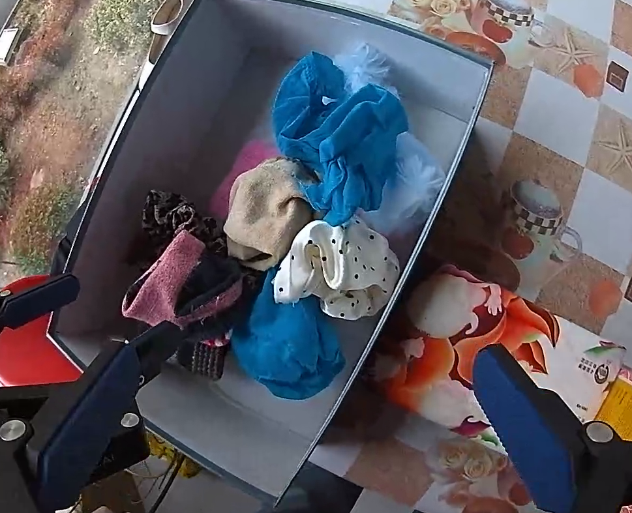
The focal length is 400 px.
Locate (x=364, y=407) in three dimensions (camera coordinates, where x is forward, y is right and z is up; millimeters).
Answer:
(291, 37, -115)

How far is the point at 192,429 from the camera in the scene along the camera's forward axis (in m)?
0.24

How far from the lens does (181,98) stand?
0.28m

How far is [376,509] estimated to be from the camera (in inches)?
32.94

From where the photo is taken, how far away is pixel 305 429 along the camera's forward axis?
300mm

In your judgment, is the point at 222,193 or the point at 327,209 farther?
the point at 222,193

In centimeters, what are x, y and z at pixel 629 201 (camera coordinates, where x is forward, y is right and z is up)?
(24.6, 24.9, 3.9)

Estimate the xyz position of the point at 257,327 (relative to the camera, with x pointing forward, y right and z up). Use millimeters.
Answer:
(254, -37, -46)

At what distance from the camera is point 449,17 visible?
284 mm

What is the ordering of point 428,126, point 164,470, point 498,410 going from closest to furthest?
point 498,410 < point 428,126 < point 164,470

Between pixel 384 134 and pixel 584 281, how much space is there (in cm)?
19.4

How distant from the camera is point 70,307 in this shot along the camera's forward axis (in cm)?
25.8

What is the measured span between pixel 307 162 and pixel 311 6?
4.12 inches

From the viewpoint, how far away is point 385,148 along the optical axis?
21.5cm

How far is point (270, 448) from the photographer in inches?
10.43

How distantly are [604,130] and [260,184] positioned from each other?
0.900 feet

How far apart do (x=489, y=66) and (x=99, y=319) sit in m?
0.34

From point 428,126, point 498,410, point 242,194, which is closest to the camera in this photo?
point 498,410

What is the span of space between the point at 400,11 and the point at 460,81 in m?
0.12

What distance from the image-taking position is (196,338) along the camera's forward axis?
0.25 meters

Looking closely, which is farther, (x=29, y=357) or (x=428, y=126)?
(x=29, y=357)

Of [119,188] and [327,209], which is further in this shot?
[119,188]

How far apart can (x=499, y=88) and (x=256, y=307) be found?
0.25 meters
